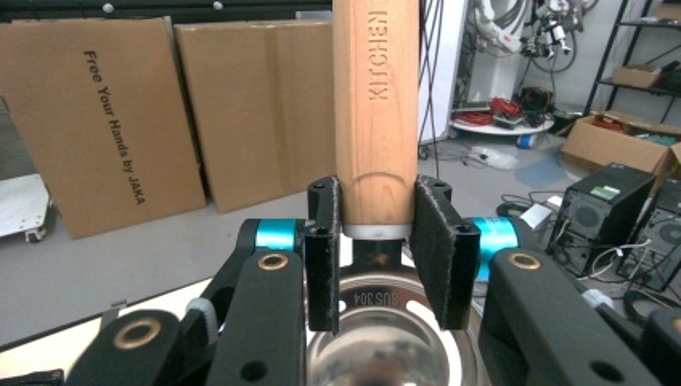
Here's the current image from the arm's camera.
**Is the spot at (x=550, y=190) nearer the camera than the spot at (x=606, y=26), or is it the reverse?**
The spot at (x=550, y=190).

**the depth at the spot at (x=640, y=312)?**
1.25 m.

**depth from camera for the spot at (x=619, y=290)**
1.34 m.

